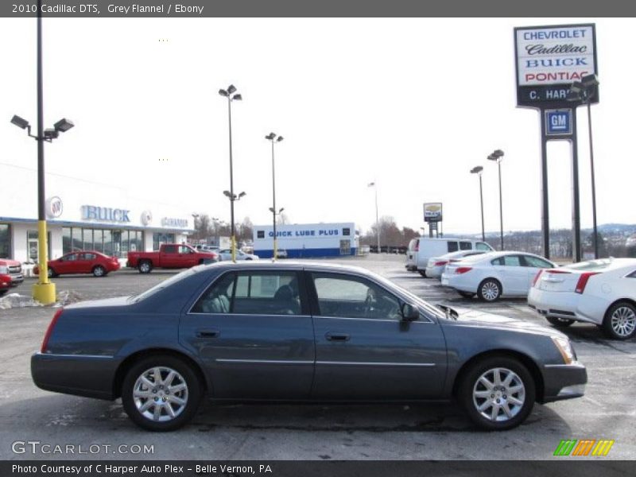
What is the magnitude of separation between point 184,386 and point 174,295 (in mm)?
855

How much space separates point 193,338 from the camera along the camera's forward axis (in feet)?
15.4

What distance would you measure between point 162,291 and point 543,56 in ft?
72.8

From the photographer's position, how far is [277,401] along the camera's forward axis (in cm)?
479

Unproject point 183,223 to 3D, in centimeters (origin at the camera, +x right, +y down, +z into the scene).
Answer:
(-1368, -149, 5228)

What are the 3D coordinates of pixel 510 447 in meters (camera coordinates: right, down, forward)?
(1.66, 1.79, 4.43)

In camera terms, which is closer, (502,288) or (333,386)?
(333,386)

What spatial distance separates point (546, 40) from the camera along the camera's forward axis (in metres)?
22.2

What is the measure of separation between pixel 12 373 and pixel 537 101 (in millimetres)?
21851

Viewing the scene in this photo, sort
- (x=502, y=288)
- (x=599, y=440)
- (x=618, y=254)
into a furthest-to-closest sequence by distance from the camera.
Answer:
(x=618, y=254) → (x=502, y=288) → (x=599, y=440)

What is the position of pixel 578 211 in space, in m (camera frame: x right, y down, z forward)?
(10.80, -1.10, 21.36)

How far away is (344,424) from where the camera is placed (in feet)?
16.3

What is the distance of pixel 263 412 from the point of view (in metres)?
5.36

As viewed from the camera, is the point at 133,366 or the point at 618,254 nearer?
the point at 133,366

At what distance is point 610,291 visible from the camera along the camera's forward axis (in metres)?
8.98

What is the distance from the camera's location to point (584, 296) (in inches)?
352

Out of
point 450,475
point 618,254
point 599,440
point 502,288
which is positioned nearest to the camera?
point 450,475

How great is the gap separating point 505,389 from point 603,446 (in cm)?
90

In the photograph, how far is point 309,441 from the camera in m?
4.54

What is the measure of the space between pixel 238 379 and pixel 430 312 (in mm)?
1910

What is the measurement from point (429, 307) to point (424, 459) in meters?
1.46

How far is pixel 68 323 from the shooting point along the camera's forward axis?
482 centimetres
